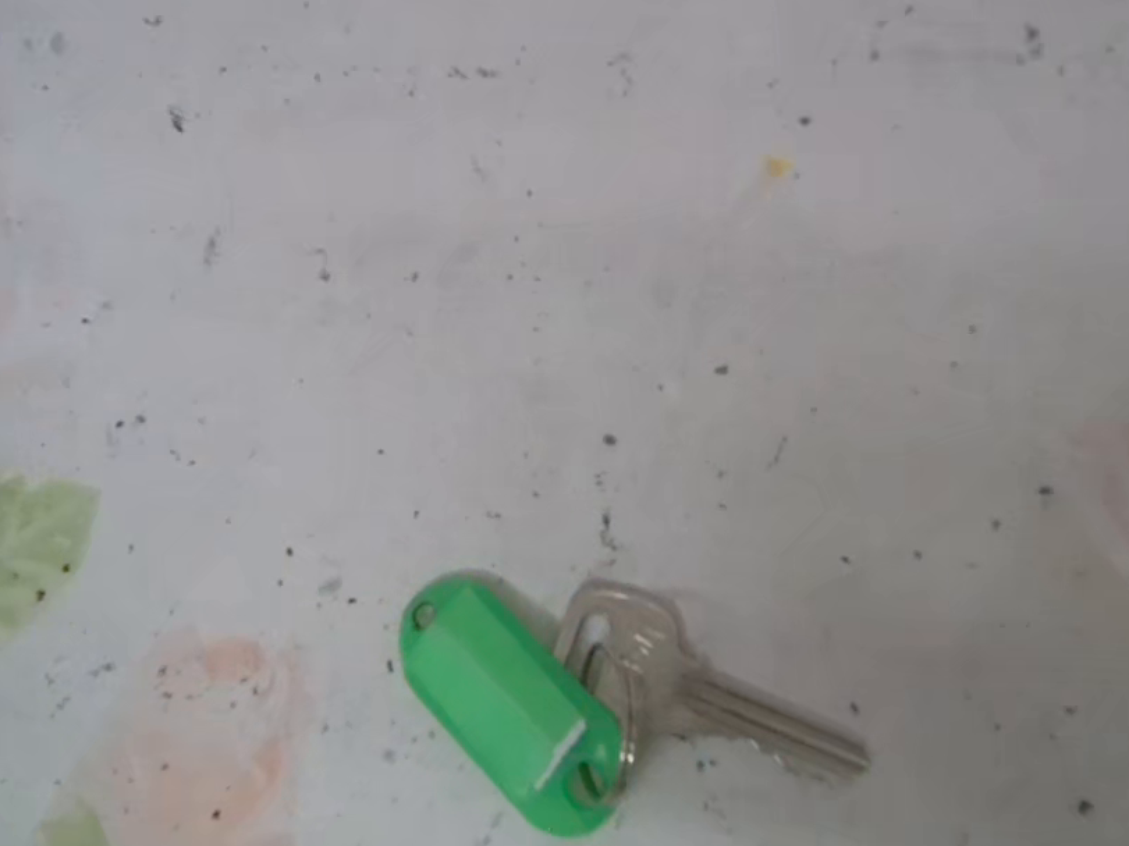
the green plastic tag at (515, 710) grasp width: 0.022 m.
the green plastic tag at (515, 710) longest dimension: 0.048 m.
